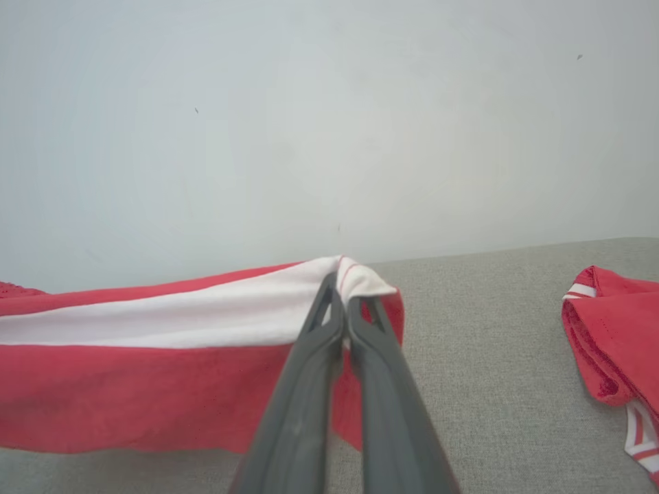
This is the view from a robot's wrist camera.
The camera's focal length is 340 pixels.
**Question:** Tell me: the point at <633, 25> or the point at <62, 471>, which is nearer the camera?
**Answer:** The point at <62, 471>.

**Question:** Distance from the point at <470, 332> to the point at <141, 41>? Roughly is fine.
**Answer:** 0.64 m.

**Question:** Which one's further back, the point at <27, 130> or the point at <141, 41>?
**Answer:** The point at <27, 130>.

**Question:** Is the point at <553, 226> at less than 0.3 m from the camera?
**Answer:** No.

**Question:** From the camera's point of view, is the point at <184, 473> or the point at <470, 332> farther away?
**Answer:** The point at <470, 332>.

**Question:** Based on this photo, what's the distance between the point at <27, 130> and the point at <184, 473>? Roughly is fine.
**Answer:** 0.77 m.

